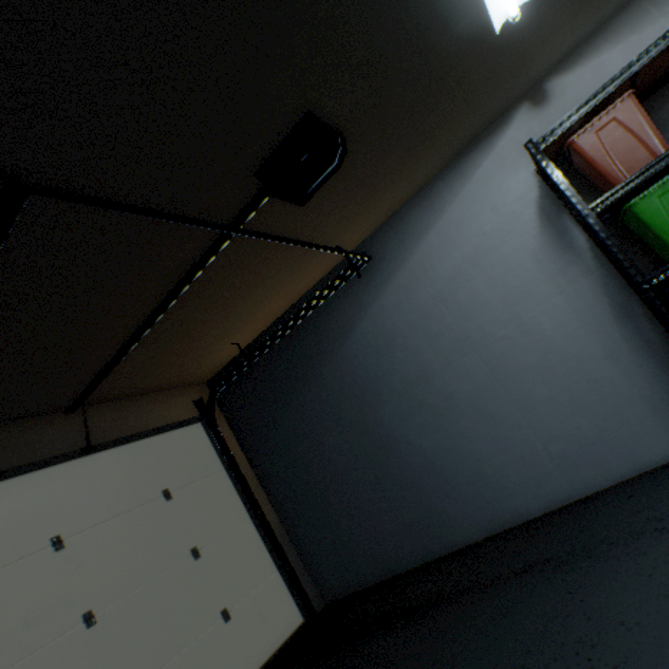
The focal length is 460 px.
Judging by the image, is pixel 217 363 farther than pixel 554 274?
Yes

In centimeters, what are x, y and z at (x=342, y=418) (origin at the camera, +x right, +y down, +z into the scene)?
(6, 75, 403)

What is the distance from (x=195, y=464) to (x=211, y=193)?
267 centimetres

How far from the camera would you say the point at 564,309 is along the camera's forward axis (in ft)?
10.3

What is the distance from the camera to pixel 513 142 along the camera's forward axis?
3254 millimetres

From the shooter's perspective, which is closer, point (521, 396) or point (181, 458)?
point (521, 396)

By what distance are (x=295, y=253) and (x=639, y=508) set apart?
2619mm

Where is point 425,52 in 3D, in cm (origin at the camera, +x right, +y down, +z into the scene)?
(43, -134, 227)

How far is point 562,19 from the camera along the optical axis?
8.79 ft

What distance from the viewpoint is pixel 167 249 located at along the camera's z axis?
2460 mm

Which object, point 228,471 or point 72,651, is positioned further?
point 228,471

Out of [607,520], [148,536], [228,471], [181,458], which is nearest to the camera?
[607,520]

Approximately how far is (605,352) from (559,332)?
0.30 m

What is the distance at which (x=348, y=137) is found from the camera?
2.51m

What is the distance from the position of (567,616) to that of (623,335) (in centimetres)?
180

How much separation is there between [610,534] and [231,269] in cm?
267

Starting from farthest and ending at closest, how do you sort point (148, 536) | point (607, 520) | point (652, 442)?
1. point (148, 536)
2. point (652, 442)
3. point (607, 520)

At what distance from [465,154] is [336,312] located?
1563mm

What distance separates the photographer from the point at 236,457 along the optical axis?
451 centimetres

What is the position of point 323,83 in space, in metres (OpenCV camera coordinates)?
(-0.05, -1.10, 2.07)

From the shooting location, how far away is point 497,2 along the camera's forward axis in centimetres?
216

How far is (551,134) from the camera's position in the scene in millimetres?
2585

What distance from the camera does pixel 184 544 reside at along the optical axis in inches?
139
